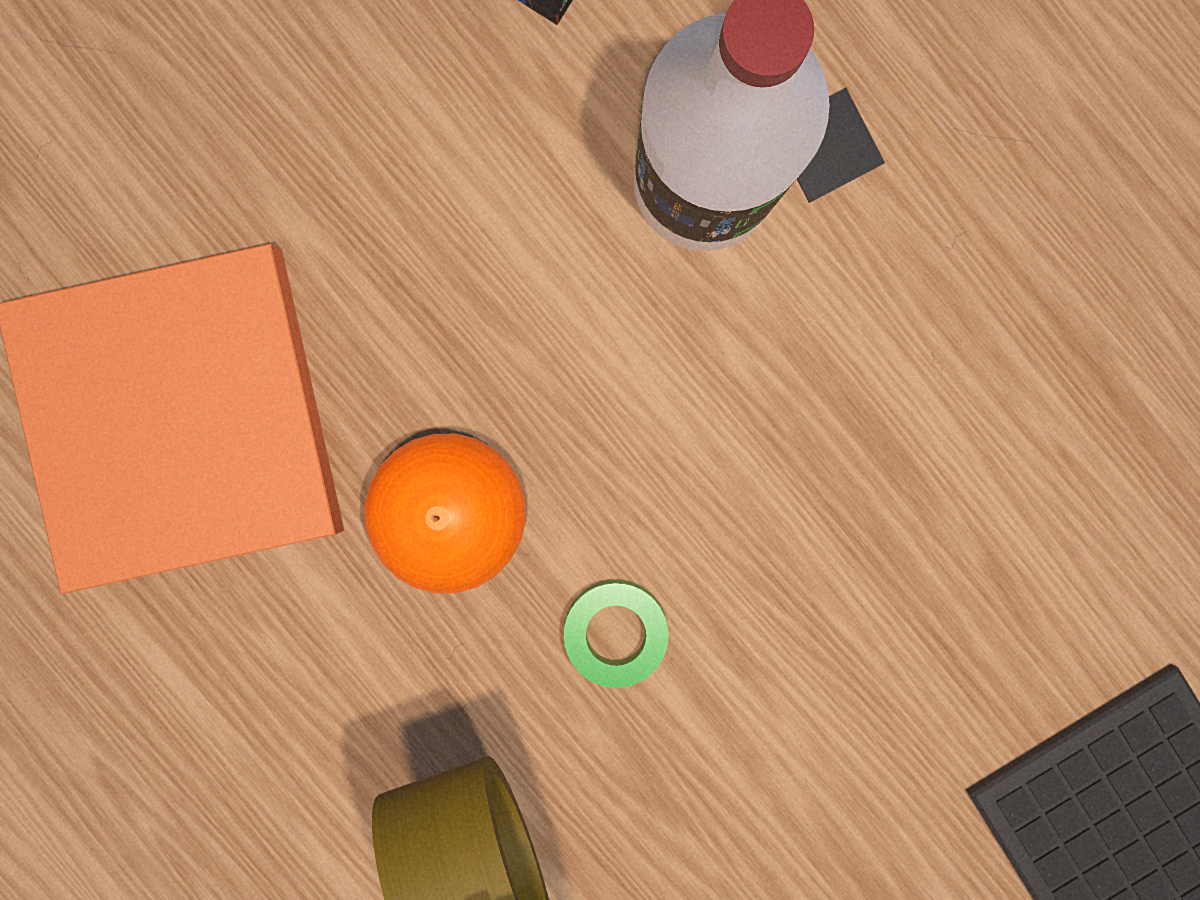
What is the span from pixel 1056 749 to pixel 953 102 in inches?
13.78

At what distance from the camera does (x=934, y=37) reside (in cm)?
77.1

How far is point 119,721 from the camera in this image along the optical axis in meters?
0.78

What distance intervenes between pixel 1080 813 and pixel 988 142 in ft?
1.19

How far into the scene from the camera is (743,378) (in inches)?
30.55

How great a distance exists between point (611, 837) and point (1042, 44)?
486 mm

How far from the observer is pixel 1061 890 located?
76.5cm

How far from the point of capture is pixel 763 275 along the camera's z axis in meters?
0.78

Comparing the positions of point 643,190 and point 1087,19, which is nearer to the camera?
point 643,190

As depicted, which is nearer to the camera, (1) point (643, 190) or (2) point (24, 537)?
(1) point (643, 190)

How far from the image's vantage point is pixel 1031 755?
77.0 centimetres

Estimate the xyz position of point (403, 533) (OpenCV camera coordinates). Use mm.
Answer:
(-96, 41, 705)

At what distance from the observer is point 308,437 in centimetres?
74.9

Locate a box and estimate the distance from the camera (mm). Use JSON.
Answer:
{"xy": [170, 418], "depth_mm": 749}

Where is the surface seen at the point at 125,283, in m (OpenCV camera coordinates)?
(-0.247, -0.087, 0.748)

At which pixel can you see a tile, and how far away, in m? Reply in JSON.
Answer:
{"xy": [840, 150], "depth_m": 0.770}

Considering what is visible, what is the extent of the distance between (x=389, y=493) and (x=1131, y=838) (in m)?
0.43

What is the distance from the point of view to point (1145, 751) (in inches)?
30.13
